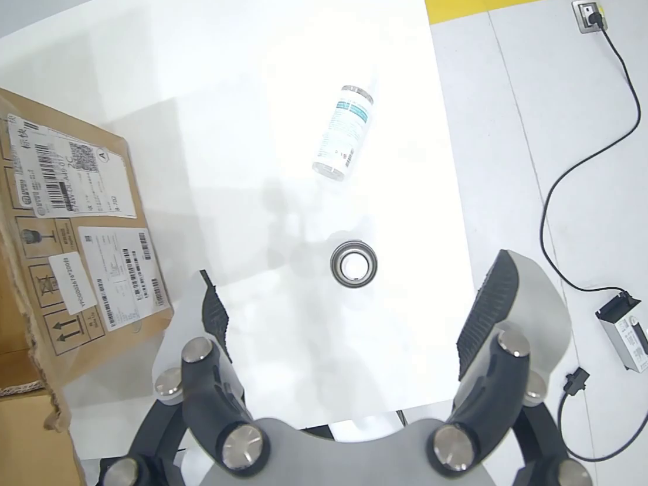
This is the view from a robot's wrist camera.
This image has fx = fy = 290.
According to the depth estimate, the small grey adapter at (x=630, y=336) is 90.9 centimeters from the camera.
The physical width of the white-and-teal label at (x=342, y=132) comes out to 4.0 centimeters.
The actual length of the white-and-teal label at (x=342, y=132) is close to 8.8 centimeters.
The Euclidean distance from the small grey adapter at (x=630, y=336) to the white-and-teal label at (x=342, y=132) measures 120.8 centimeters.
